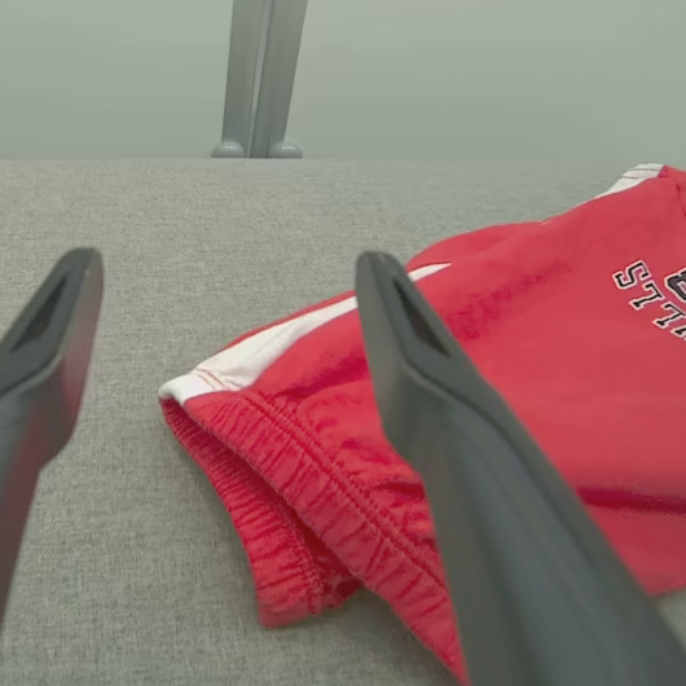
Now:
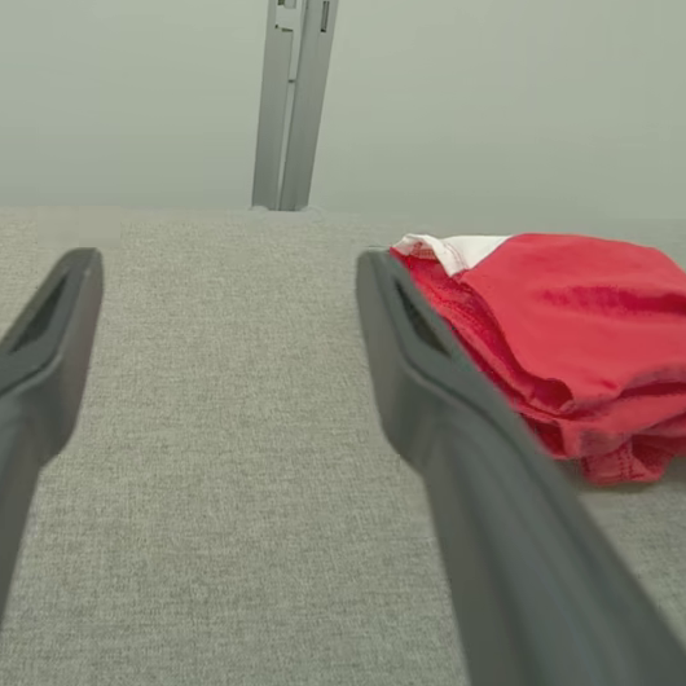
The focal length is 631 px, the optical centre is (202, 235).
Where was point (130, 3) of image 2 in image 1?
out of view
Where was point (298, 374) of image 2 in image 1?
hidden
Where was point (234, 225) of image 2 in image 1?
[212, 184]
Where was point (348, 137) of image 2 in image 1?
[331, 62]
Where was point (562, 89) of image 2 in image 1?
[568, 8]
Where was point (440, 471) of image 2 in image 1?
on the gripper
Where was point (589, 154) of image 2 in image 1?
[590, 81]
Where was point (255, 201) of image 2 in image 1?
[225, 135]
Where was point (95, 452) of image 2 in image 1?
[42, 550]
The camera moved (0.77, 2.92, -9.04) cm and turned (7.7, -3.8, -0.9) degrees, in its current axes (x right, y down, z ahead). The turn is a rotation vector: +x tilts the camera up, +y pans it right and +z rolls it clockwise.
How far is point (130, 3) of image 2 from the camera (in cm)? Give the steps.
Same point in image 1: out of view, so can't triangulate
Depth by eye: about 72.4 cm
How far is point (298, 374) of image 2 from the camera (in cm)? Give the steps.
Same point in image 1: hidden, so can't triangulate
Depth by eye: about 32.2 cm
